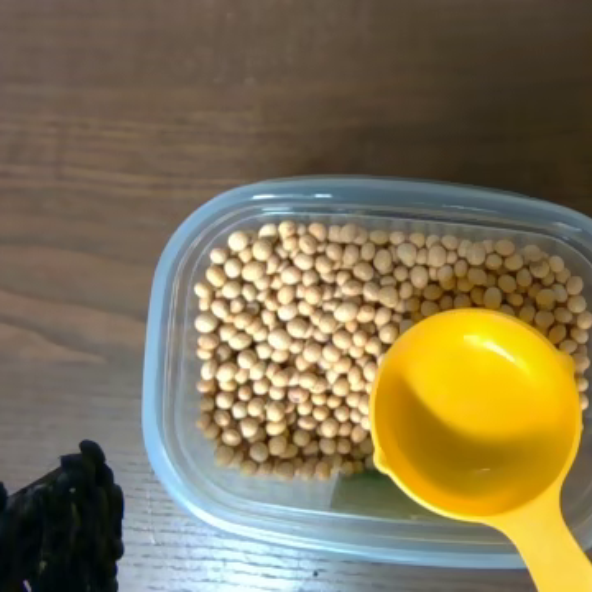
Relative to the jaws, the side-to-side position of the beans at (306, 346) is 22 millimeters left.
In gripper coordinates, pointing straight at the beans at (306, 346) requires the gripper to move down.
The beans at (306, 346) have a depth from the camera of 193 millimeters.
